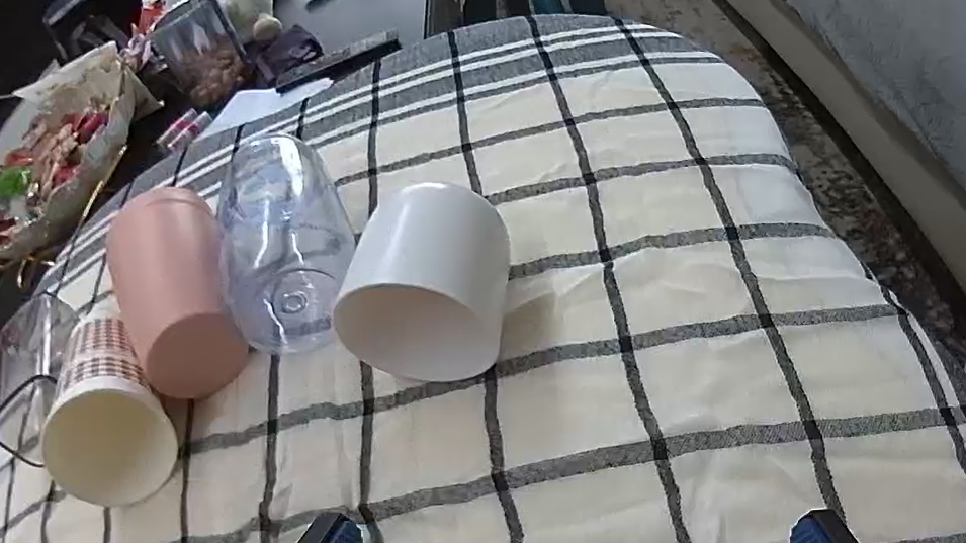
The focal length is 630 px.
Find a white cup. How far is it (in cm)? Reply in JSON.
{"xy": [426, 290], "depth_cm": 21.4}
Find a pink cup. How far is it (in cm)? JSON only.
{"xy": [178, 290], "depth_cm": 25.3}
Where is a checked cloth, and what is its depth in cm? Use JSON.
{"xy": [618, 467], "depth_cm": 23.0}
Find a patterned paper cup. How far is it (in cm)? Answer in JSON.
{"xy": [107, 417], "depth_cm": 22.8}
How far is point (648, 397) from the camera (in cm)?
24.4
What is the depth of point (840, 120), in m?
0.794
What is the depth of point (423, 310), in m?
0.225
